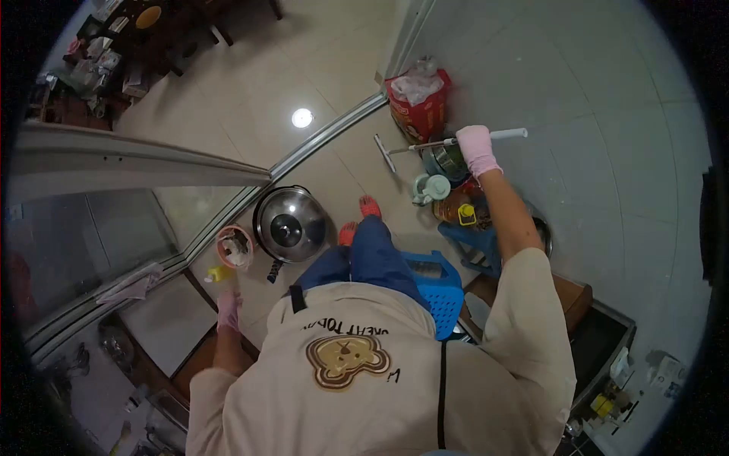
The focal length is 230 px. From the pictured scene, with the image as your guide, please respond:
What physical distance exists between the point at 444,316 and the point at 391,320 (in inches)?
26.84

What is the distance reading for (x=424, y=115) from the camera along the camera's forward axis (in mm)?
924

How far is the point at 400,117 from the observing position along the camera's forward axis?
998 millimetres

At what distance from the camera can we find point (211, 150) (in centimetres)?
174.0

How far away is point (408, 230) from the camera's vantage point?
1.378m

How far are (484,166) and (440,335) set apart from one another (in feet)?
2.614

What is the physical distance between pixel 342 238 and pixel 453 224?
2.093 ft

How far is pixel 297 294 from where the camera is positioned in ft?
1.381

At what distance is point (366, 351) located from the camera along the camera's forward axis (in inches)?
9.64

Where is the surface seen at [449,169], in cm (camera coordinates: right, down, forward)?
(41.2, -26.6, 102.5)

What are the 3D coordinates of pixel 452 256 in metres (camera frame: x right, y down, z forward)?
(0.559, 0.186, 1.366)

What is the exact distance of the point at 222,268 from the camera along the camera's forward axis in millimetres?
1110

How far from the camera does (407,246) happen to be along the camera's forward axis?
1417mm

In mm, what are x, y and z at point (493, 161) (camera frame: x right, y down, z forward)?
(277, -137, 426)

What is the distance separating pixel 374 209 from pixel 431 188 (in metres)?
0.355

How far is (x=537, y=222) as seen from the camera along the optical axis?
808 millimetres

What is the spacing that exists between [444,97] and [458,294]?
0.861 meters
